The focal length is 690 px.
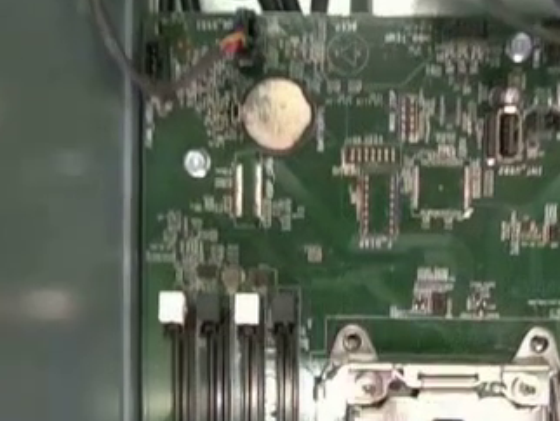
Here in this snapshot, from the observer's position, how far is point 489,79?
20.0 centimetres

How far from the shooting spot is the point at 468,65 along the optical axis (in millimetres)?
201

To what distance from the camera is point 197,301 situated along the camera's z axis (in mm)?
195

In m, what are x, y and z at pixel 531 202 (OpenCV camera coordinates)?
(0.076, -0.002, 0.200)

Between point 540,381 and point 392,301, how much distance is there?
0.163ft

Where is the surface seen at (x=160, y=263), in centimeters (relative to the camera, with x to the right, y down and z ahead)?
(-3.5, 1.6, 21.2)

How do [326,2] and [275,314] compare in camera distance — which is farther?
[326,2]

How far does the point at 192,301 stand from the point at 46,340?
5.7 centimetres

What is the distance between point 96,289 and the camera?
0.184 m

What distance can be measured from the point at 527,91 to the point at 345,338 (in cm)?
9.2

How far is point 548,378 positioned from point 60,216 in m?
0.143

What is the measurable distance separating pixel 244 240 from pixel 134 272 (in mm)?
33

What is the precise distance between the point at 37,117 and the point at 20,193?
0.058ft

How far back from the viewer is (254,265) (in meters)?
0.209

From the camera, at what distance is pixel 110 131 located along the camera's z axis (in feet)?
0.630

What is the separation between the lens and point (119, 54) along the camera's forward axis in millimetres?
175

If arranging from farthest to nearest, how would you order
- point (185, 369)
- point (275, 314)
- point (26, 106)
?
1. point (185, 369)
2. point (275, 314)
3. point (26, 106)

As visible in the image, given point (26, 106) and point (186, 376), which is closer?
point (26, 106)

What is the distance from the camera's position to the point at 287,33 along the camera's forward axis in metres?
0.205

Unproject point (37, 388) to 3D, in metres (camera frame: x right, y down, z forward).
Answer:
(-0.051, 0.038, 0.151)

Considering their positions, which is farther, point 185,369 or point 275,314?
point 185,369

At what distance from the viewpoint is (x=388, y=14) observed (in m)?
0.202

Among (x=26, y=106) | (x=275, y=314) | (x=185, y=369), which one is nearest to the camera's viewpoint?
(x=26, y=106)
